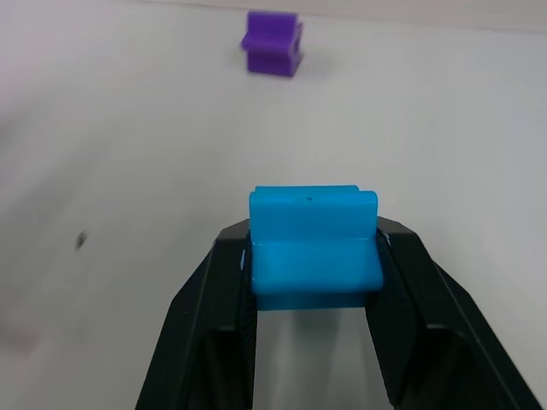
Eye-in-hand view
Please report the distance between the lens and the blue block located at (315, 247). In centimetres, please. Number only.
8
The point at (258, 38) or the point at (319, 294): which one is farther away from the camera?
point at (258, 38)
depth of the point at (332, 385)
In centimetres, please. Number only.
9
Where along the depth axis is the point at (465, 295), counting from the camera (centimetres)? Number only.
6
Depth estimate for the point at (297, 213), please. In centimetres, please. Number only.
8
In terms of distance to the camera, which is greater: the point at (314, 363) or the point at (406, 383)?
point at (314, 363)
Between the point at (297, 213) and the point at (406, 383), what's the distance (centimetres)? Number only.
4
